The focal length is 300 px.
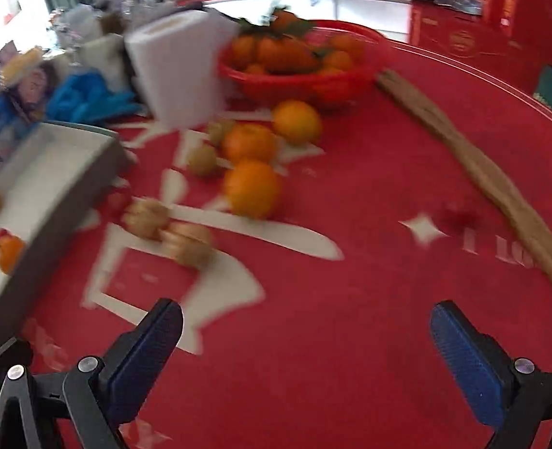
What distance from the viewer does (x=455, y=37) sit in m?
0.905

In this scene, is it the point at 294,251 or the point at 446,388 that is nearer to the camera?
the point at 446,388

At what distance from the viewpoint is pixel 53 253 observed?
0.196 metres

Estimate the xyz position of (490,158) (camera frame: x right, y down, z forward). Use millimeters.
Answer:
(180, -55, 200)

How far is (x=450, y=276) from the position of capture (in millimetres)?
152

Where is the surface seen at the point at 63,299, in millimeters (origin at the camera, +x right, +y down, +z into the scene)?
(-162, 57, 179)

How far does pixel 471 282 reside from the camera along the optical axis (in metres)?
0.147

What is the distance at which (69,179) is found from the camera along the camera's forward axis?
0.847ft

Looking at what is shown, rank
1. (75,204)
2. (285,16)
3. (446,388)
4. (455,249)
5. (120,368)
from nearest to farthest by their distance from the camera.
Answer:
1. (120,368)
2. (446,388)
3. (455,249)
4. (75,204)
5. (285,16)

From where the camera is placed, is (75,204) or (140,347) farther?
(75,204)

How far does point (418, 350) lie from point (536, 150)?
9.16 inches

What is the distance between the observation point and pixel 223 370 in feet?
0.468

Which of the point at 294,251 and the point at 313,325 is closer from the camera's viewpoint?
the point at 313,325

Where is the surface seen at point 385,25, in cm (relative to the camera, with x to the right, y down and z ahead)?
(53.4, -100.6, 119.4)

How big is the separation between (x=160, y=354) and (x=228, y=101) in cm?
26.0

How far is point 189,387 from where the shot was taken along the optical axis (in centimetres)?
13.9

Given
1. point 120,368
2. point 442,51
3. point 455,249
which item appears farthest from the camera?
point 442,51

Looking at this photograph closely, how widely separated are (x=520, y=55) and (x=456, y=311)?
1.394 m

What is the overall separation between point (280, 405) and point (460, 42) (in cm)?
138.9

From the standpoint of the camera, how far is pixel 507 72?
2.894ft

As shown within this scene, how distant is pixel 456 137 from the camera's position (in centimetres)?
20.8

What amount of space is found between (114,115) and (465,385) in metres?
0.381
